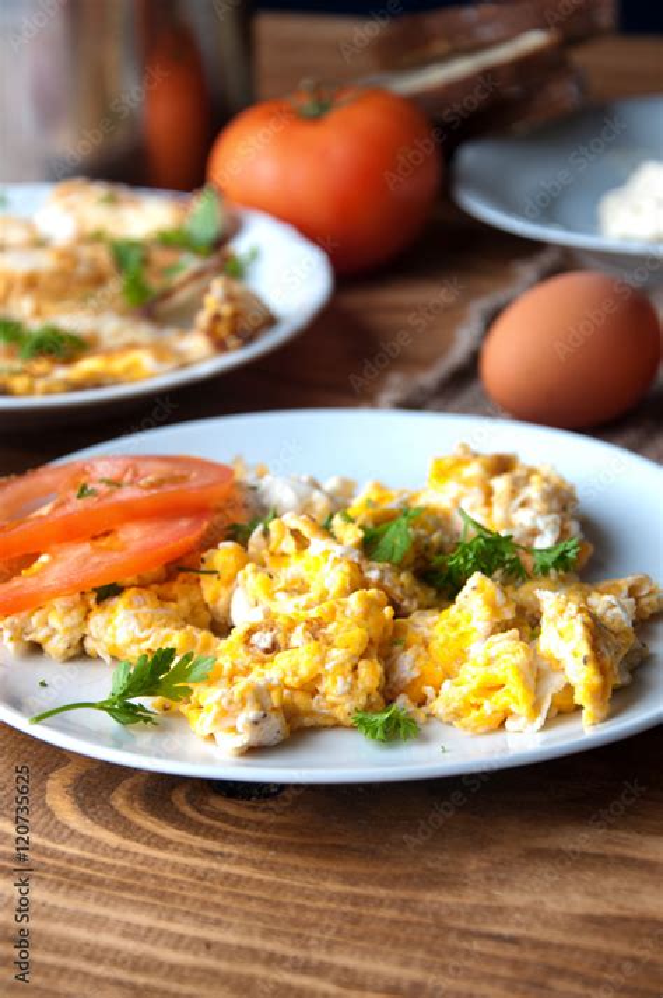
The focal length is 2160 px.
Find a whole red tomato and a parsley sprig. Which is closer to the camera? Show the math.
Whole red tomato: at (333, 170), depth ≈ 82.2 cm
Parsley sprig: at (144, 686), depth ≈ 47.6 cm
Compare the depths: 47.6 < 82.2
Answer: parsley sprig
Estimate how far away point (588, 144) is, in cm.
90.6
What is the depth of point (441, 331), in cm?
77.0
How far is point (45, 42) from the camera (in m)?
0.828
